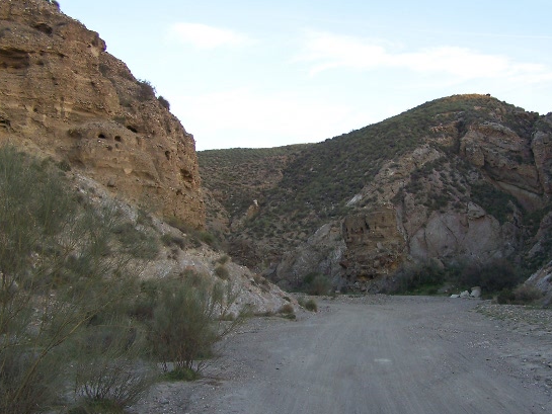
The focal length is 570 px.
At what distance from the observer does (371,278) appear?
46.7m

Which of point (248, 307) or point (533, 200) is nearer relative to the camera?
point (248, 307)

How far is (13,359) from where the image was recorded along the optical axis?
6378 mm

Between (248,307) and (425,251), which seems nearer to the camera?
(248,307)

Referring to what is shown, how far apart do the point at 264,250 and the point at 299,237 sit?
3437mm

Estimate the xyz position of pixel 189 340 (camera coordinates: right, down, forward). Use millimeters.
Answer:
(-1762, 2750, 11640)

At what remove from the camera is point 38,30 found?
80.4ft

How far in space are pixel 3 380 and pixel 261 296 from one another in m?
20.1

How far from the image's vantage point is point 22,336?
6.44 metres

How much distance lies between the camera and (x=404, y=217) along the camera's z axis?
5059cm

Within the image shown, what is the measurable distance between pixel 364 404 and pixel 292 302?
65.3 ft

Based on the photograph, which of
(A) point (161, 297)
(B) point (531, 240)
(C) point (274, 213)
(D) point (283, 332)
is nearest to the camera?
(A) point (161, 297)

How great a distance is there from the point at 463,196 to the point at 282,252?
17913mm

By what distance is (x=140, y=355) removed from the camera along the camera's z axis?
8.40 metres

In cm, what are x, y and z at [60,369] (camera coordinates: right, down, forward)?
(-251, 191, 671)

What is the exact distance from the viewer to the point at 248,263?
168 ft

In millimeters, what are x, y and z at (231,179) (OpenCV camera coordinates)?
(-5249, -3199, 68207)

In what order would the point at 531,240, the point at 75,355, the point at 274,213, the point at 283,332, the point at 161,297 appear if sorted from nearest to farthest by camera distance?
the point at 75,355, the point at 161,297, the point at 283,332, the point at 531,240, the point at 274,213

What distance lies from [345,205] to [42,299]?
47.4 m

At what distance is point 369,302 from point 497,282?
31.7 feet

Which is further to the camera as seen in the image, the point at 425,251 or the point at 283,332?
the point at 425,251

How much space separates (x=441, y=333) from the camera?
18.1 metres

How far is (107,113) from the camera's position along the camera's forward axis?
26286mm
